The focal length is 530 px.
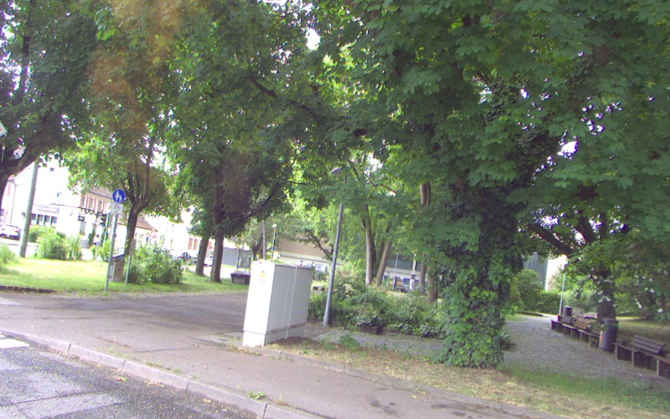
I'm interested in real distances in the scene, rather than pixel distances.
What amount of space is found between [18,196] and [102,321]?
187ft

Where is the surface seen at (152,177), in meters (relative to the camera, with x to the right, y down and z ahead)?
(-11.62, -1.97, 33.32)

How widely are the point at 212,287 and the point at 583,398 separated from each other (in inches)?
697

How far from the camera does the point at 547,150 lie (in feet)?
27.7

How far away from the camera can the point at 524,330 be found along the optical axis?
2290cm

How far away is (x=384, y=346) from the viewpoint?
10757mm

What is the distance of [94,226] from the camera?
6063cm

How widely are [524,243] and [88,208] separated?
59202mm

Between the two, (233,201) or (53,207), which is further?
(53,207)

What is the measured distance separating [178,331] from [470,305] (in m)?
5.06

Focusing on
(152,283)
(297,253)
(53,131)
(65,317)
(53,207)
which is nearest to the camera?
(65,317)

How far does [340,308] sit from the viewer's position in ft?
48.1

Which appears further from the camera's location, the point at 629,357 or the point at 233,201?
the point at 233,201

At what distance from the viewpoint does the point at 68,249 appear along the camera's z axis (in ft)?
96.0

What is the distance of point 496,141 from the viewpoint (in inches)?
242

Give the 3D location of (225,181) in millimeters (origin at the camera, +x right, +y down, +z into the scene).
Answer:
(-5042, -1214, 24292)

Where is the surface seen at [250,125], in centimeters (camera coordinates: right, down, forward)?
(-184, -170, 1144)

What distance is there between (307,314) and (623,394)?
17.8 ft

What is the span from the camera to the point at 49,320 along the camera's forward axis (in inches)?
334

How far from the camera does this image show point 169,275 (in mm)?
21354

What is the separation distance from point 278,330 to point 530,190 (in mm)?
4513

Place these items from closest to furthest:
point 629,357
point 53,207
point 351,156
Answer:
point 351,156 < point 629,357 < point 53,207

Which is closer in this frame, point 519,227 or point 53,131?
point 519,227
